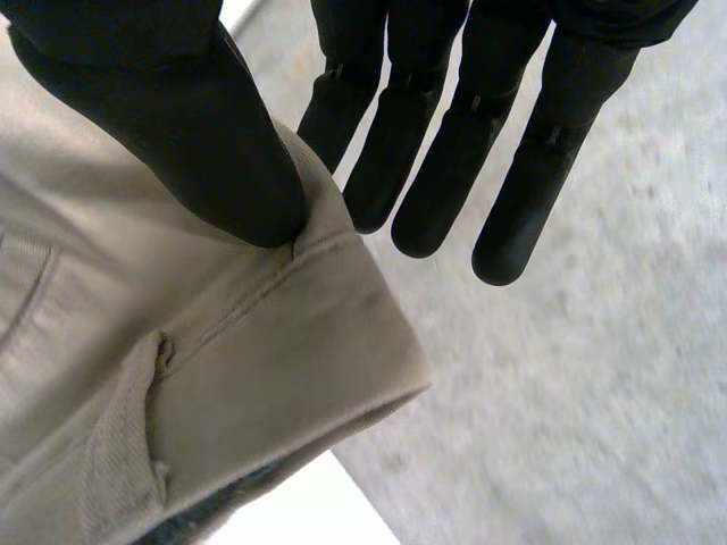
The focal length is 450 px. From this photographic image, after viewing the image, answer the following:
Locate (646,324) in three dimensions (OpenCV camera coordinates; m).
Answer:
(0.354, 0.068, 0.546)

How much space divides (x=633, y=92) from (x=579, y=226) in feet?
0.607

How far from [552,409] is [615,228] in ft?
0.807

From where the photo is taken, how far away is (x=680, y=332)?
532 mm

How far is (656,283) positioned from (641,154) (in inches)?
6.46

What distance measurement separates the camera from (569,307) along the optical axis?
0.581m

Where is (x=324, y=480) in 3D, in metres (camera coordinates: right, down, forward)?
(-0.048, 0.290, 0.609)

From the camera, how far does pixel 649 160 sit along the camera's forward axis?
56.1cm

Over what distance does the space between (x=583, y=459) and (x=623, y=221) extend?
0.304 m

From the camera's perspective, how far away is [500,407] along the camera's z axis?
60.1cm

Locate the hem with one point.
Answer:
(262, 342)

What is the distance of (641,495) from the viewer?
1.736 feet

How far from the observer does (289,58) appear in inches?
31.57

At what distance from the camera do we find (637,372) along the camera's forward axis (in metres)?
0.544

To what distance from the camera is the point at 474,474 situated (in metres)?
0.603
